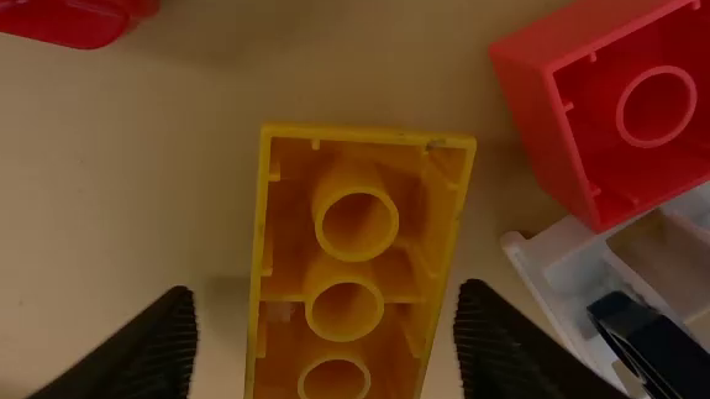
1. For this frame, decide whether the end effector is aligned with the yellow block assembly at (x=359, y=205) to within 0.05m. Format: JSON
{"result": true}
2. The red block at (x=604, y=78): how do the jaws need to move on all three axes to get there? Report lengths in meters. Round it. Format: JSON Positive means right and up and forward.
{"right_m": 0.04, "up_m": 0.05, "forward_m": 0.00}
